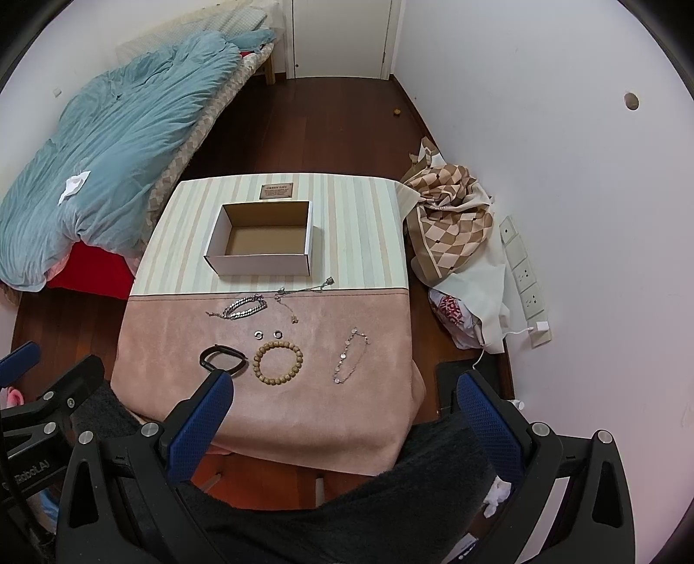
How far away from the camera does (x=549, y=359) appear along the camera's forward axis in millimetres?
592

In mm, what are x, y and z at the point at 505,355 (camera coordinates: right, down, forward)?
(566, 211, 805)

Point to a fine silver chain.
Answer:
(350, 356)

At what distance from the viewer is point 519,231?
723mm

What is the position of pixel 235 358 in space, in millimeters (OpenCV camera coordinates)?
(-181, 104, 410)

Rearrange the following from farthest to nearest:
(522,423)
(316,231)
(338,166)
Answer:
(338,166) → (316,231) → (522,423)

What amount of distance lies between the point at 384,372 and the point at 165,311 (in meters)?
0.42

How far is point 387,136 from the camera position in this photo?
4.634 feet

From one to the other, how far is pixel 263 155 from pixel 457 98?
41.69 inches

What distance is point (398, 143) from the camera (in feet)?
4.55

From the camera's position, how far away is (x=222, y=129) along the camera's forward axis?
1.40 meters

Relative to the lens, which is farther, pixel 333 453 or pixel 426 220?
pixel 426 220

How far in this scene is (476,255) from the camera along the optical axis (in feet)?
2.73

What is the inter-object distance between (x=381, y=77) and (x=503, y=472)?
2.74m

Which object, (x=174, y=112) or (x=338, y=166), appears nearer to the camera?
(x=174, y=112)

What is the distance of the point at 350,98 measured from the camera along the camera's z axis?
163.6 centimetres

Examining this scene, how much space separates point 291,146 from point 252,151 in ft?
0.75

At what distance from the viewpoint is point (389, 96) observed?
1.69m
